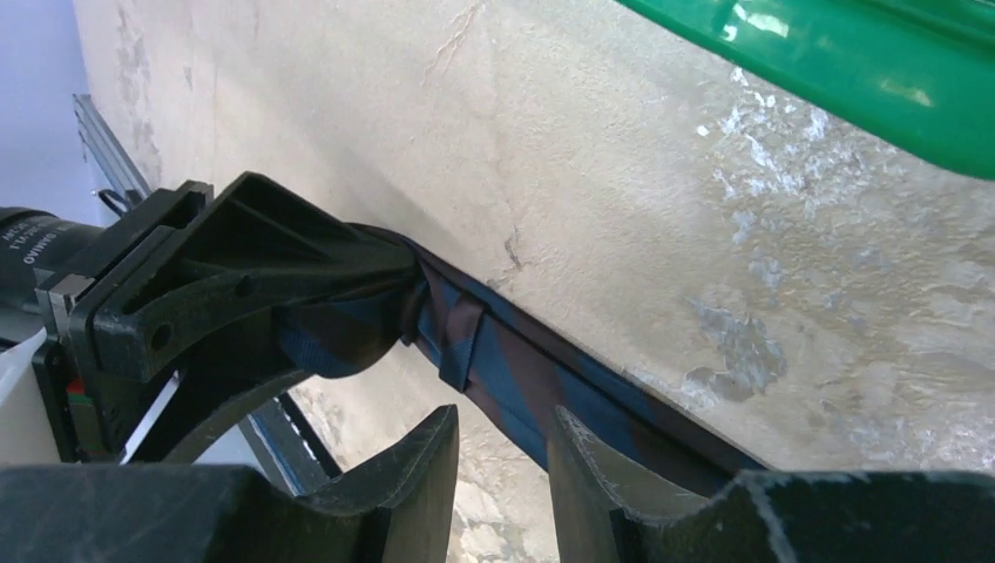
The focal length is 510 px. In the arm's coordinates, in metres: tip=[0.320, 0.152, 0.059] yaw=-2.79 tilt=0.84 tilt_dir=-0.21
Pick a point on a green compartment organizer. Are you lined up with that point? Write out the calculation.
Green compartment organizer: pixel (886, 61)
Going straight down, the gripper lands at: (599, 354)
Error right in the image ≈ 0.069 m
Error up in the image ≈ 0.092 m
Image right, in the arm's axes = (cos(yaw), sin(yaw)) = (cos(-2.79), sin(-2.79)) = (-0.939, -0.344)
Image up, in the arm's axes = (-sin(yaw), cos(yaw)) = (0.344, -0.939)
Move = error right × image right + error up × image up = 0.069 × (-0.939, -0.344) + 0.092 × (0.344, -0.939) = (-0.033, -0.110) m
Target = tip + move = (0.320, 0.152) + (-0.033, -0.110) = (0.287, 0.042) m
Length of the move = √((-0.033)² + (-0.110)²) = 0.115 m
Lined up (within 0.02 m)? 0.115 ≥ 0.02, so no
